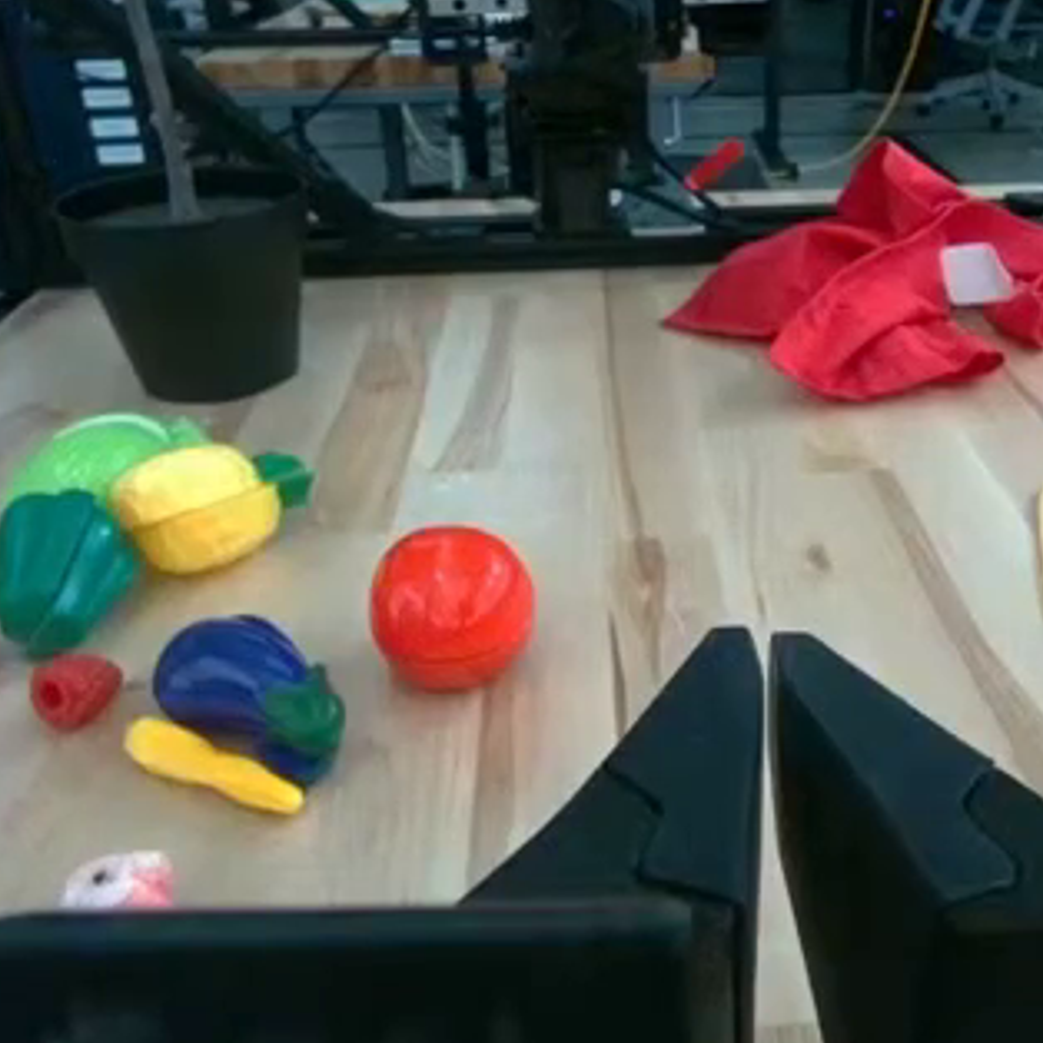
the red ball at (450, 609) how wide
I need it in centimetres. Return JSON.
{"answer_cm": 5.2}
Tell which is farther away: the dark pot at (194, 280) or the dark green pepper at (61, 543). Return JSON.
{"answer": "dark pot"}
